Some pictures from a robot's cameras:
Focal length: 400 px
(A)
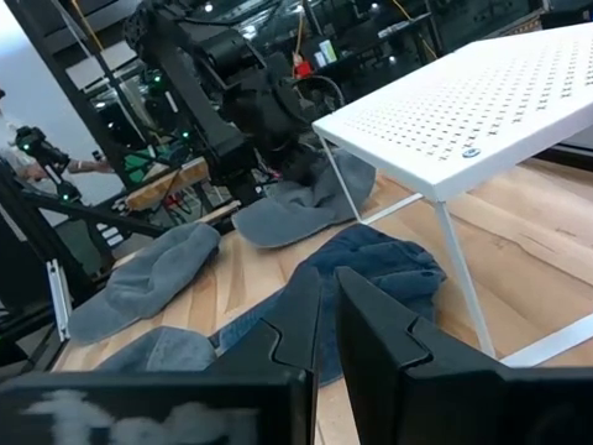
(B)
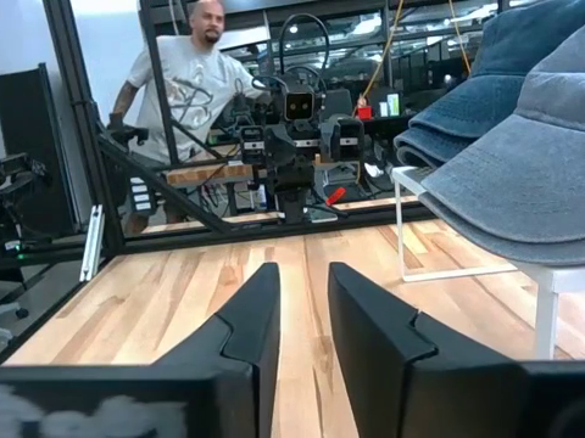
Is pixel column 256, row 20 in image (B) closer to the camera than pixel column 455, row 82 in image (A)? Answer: Nope.
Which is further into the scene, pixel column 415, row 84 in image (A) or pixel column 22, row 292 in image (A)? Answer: Pixel column 22, row 292 in image (A).
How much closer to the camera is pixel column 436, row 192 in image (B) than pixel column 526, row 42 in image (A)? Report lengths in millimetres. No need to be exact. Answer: 127 millimetres.
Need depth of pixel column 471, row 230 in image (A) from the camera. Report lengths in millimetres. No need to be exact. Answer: 432 millimetres.
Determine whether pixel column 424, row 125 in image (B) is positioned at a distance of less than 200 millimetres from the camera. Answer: Nope.
